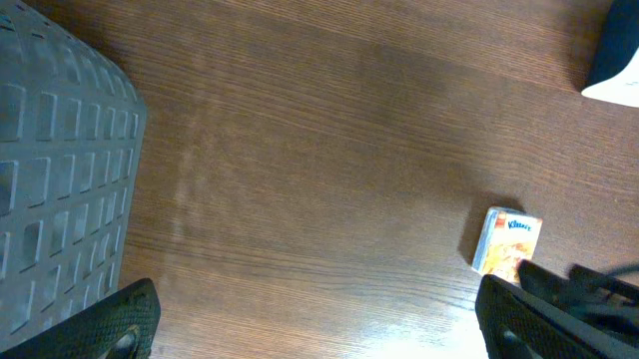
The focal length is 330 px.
The TCP must translate sideways to align with the grey basket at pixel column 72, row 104, by 155 millimetres left.
In this camera frame, the fingers aim at the grey basket once they move up.
In the pointing direction, the distance still to close between the jaws and the grey basket is 130 millimetres.
